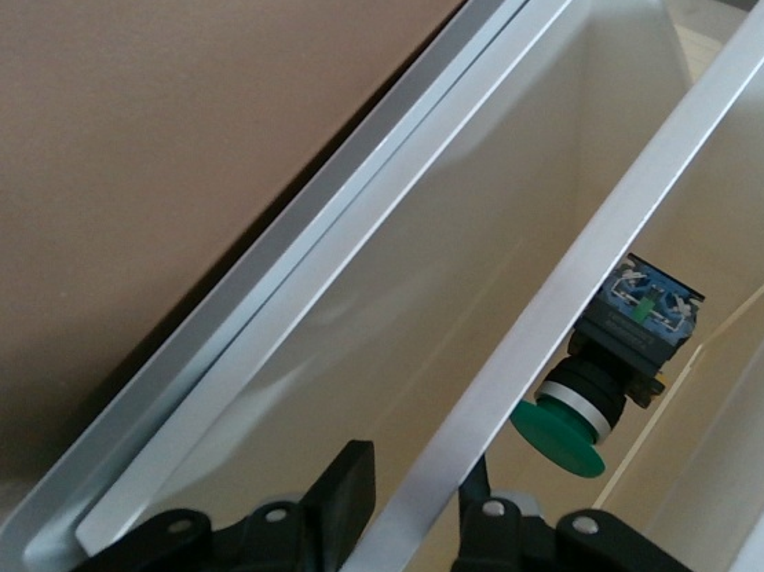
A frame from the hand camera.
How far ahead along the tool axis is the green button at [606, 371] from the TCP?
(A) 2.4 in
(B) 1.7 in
(A) 2.4 in
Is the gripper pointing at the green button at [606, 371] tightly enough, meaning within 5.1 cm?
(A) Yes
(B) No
(B) No
